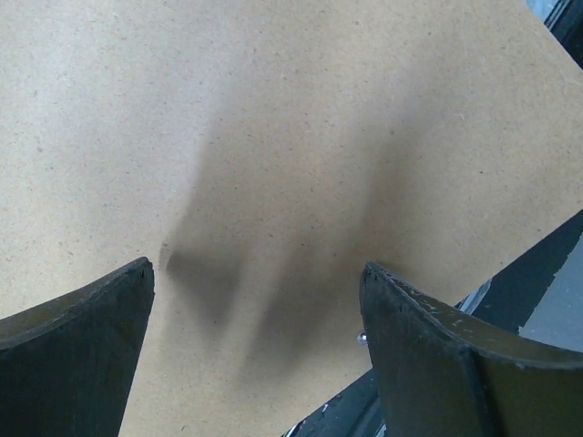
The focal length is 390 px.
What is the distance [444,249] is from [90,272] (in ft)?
0.464

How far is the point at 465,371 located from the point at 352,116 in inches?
3.71

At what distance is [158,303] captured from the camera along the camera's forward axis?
0.160m

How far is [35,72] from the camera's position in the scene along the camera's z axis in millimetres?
140

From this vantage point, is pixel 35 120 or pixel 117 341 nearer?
pixel 117 341

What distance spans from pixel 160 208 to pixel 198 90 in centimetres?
4.7

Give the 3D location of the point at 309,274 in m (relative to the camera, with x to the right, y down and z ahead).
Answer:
(0.007, 0.022, 0.156)

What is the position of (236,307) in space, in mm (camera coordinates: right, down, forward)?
(-23, 36, 160)

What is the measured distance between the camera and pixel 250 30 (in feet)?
0.438

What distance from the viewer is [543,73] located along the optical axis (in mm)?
132

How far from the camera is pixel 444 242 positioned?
15.0 cm

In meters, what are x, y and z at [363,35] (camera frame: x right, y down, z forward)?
(0.024, -0.061, 0.132)

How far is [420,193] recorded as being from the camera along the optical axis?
0.146 metres

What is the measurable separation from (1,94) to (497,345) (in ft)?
0.582

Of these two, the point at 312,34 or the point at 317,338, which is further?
the point at 317,338

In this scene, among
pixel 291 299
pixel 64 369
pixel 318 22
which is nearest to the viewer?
pixel 64 369

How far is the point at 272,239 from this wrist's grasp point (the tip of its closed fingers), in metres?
0.012

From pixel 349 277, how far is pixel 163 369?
0.296 feet

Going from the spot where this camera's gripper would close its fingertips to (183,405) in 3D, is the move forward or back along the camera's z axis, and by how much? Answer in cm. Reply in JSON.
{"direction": "forward", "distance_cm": 2.4}

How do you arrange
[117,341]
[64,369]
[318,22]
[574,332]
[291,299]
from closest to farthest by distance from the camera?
[64,369]
[117,341]
[318,22]
[291,299]
[574,332]

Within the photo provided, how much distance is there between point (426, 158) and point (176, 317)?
0.116 meters

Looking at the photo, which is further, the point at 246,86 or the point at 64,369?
the point at 246,86

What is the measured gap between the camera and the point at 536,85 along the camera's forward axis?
0.134 meters

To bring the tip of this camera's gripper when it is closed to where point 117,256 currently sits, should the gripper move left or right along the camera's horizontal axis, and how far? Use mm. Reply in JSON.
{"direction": "left", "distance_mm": 57}

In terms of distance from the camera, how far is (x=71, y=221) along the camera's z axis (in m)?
0.153

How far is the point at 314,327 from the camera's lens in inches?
6.36

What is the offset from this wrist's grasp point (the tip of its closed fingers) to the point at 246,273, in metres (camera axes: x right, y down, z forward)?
(-0.005, 0.004, 0.007)
